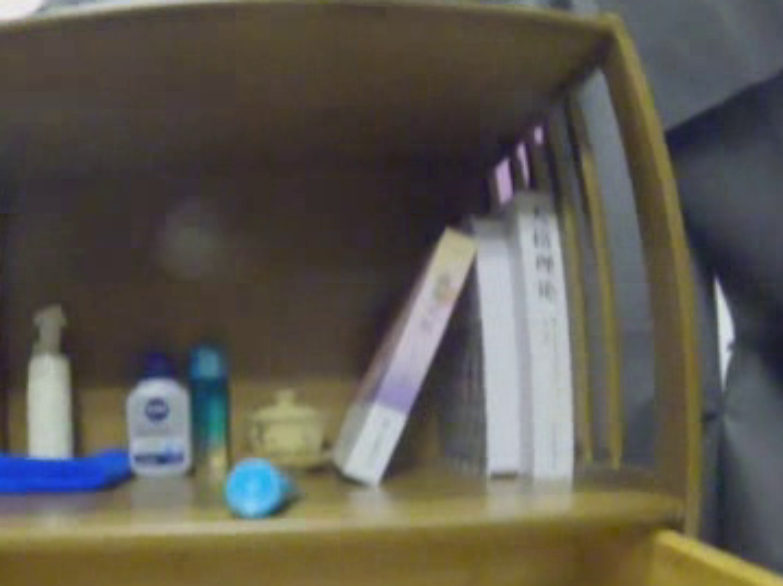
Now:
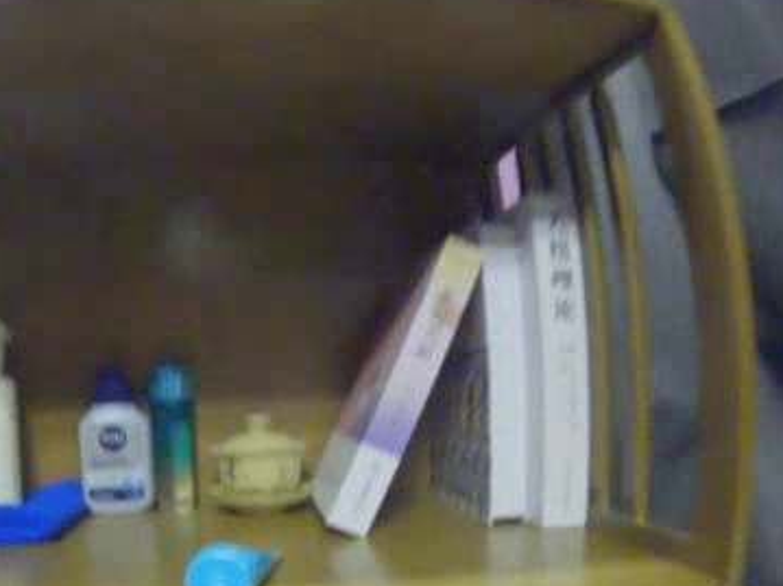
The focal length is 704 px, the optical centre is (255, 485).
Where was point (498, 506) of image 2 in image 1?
[495, 462]
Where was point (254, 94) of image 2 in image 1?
[278, 111]
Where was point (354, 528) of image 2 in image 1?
[367, 476]
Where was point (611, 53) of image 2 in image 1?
[577, 70]
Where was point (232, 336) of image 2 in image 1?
[263, 323]
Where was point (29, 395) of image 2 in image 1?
[82, 373]
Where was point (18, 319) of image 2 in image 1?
[73, 306]
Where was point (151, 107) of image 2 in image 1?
[191, 122]
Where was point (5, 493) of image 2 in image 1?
[60, 454]
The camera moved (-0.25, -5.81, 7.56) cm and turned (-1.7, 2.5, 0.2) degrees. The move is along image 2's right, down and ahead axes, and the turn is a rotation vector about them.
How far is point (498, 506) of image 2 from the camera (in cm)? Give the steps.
In image 1: (495, 462)
Lens distortion: too large to triangulate
Depth by eye ≈ 49.3 cm
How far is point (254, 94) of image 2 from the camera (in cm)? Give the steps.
In image 1: (278, 111)
Lens distortion: too large to triangulate
Depth by eye ≈ 45.2 cm
